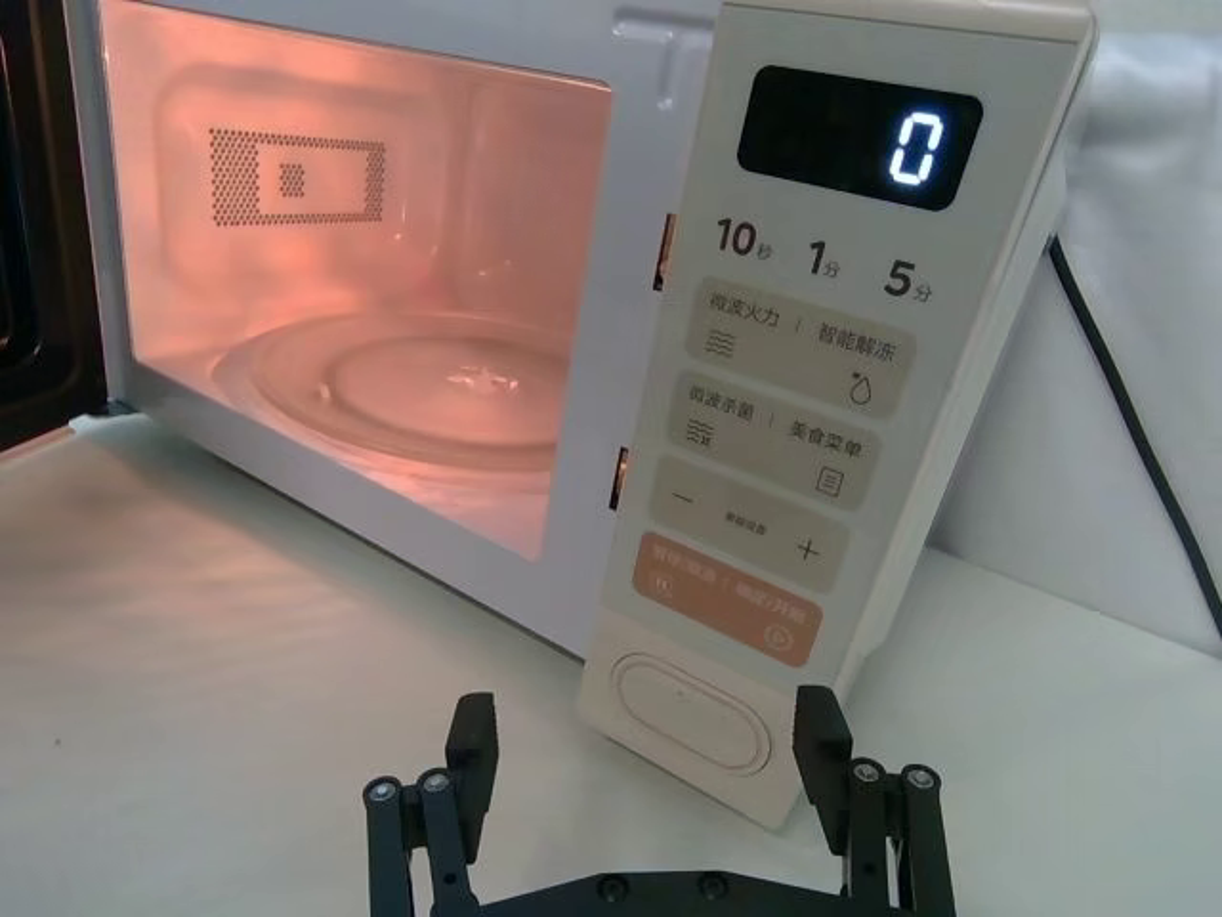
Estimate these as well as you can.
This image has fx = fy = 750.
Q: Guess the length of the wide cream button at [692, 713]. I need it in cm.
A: It's about 5.8 centimetres long.
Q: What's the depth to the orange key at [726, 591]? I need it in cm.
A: 22.5 centimetres.
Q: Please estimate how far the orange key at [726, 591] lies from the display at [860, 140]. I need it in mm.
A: 126 millimetres
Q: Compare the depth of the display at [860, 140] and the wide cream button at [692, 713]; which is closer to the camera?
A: The display is closest.
